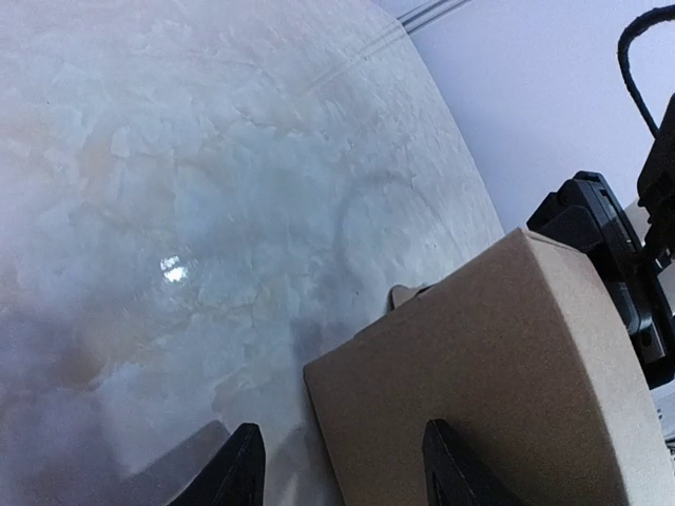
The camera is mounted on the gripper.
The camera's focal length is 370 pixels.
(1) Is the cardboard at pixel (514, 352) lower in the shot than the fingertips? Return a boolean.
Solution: False
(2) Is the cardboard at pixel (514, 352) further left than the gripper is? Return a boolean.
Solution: False
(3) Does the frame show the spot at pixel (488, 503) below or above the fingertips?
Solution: Below
